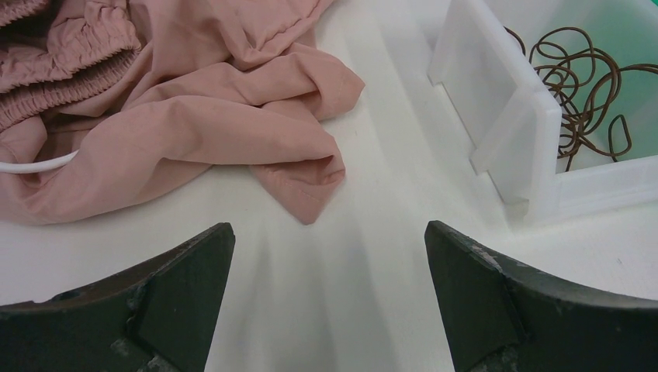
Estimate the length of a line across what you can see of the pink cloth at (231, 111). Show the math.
Real size ≈ 19.9 cm
Edges: (42, 112), (346, 111)
Apparent size = sqrt((346 - 42)^2 + (112 - 111)^2) = 304 px
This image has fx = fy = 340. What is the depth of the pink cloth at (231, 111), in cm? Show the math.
Depth = focal length * real size / apparent size = 340 * 19.9 / 304 = 22.3 cm
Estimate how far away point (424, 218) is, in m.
0.22
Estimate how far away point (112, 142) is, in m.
0.17
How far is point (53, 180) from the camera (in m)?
0.18
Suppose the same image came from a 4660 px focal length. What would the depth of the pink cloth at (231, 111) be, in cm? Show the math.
Depth = focal length * real size / apparent size = 4660 * 19.9 / 304 = 305.0 cm
